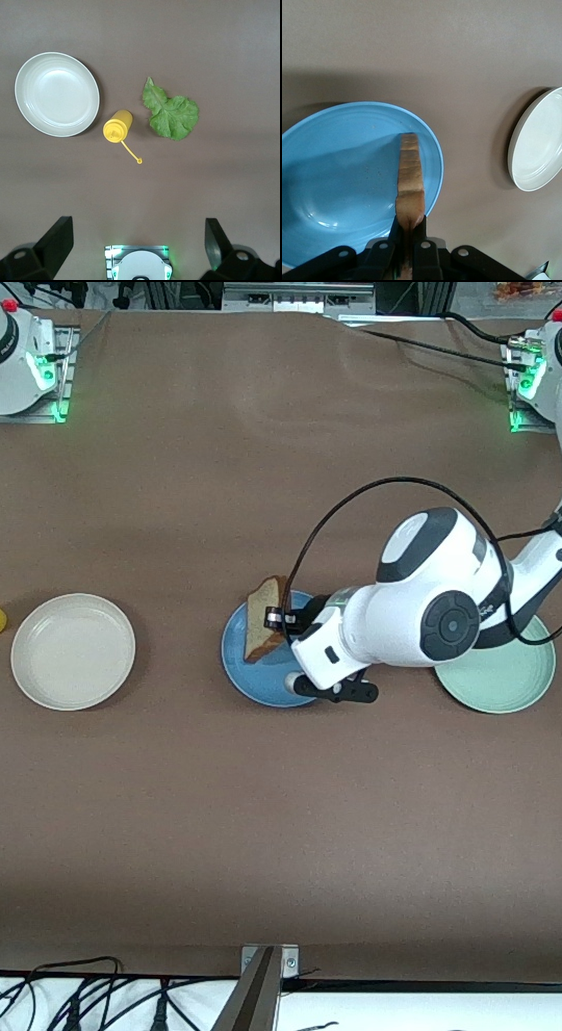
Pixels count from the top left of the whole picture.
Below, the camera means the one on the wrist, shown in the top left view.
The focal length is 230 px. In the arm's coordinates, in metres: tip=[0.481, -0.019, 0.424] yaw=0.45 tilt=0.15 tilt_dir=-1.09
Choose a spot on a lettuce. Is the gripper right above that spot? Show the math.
Lettuce: pixel (172, 115)
Where the gripper would land: (149, 121)
Error right in the picture ≈ 0.058 m
Error up in the picture ≈ 0.013 m
Picture right, in the arm's axes = (cos(yaw), sin(yaw)) = (cos(0.45), sin(0.45)) = (0.900, 0.435)
Picture up, in the arm's axes = (-sin(yaw), cos(yaw)) = (-0.435, 0.900)
Move = error right · picture right + error up · picture up = 0.058 · (0.900, 0.435) + 0.013 · (-0.435, 0.900) = (0.047, 0.037) m
Goal = tip + move = (0.481, -0.019) + (0.047, 0.037) = (0.528, 0.018) m
Length of the move = √(0.047² + 0.037²) = 0.060 m
Lined up (within 0.02 m)? 0.060 ≥ 0.02, so no
